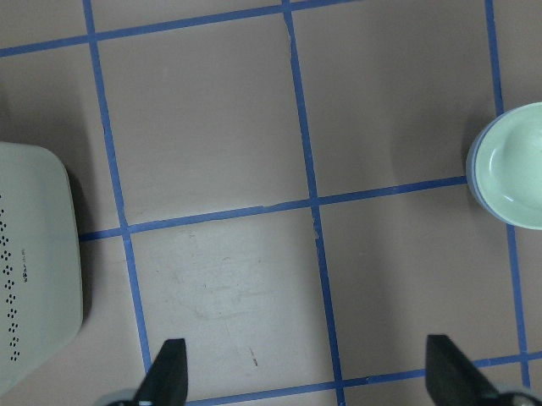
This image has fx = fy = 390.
The gripper's remaining advance to be level with the green bowl at (517, 166) is 32.4 centimetres.
To point right at the green bowl at (517, 166), the image-frame shift for the gripper is up.
The green bowl at (517, 166) is positioned to the gripper's right.
